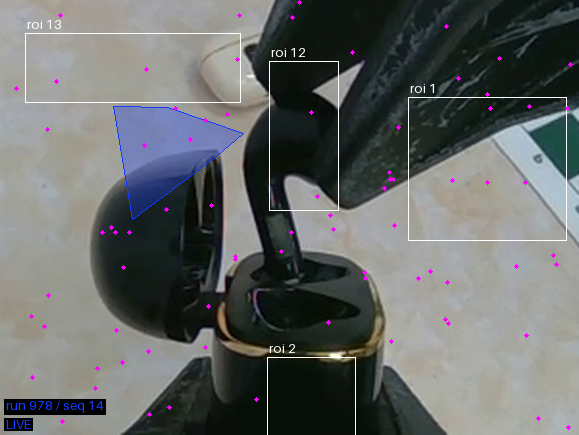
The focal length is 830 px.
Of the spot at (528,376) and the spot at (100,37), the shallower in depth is the spot at (528,376).
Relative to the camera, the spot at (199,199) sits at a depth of 5.0 inches.
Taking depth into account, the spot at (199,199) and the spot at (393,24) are 1.6 inches apart.
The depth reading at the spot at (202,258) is 4.7 inches.
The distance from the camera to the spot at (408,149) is 4.9 inches.
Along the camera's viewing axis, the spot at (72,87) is 17.8 inches out.
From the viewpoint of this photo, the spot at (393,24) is 4.2 inches away.
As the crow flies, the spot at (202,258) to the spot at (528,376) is 12.8 inches.
